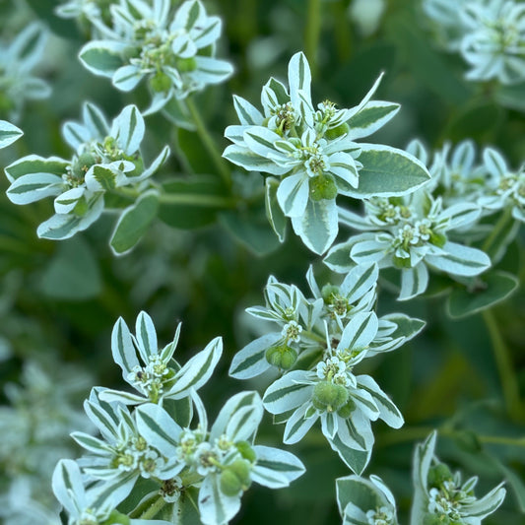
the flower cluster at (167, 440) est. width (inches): 1.7
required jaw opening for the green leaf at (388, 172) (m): 0.010
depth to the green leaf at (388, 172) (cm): 25.0
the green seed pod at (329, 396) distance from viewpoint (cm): 24.1
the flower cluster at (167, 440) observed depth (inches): 9.5
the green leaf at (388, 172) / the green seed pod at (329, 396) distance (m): 0.045
